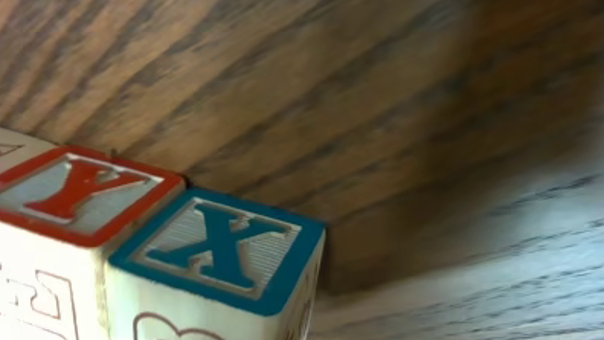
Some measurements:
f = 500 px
### Can you tell how far the surface at (156, 259) is from the camera?
8.0 cm

### Who is nearer to the camera, the surface at (134, 295) or the surface at (23, 57)?
the surface at (134, 295)

### please estimate depth for the surface at (124, 38)
9.0 cm

